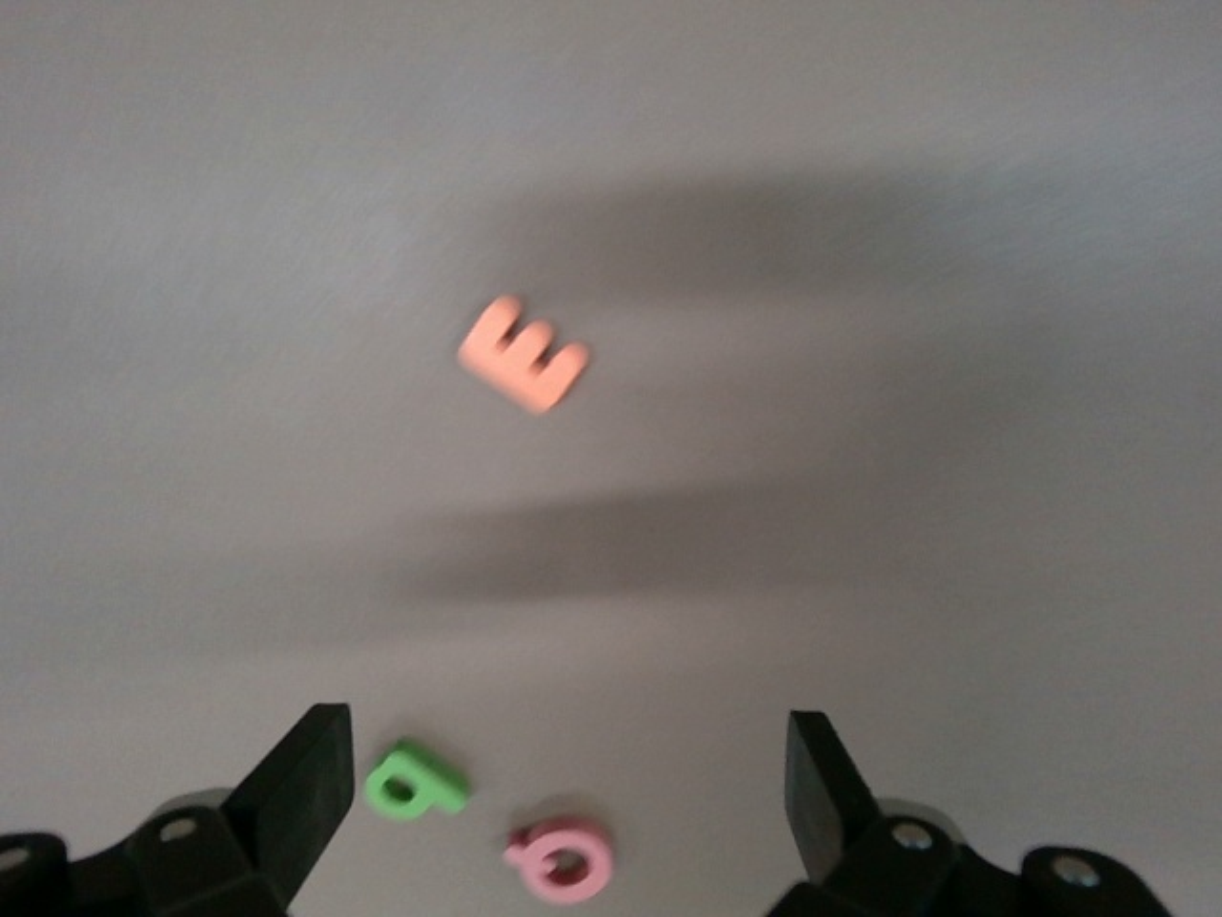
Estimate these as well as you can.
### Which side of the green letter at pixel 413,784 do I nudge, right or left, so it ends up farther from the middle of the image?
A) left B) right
B

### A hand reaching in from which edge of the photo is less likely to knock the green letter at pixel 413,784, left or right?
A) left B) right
B

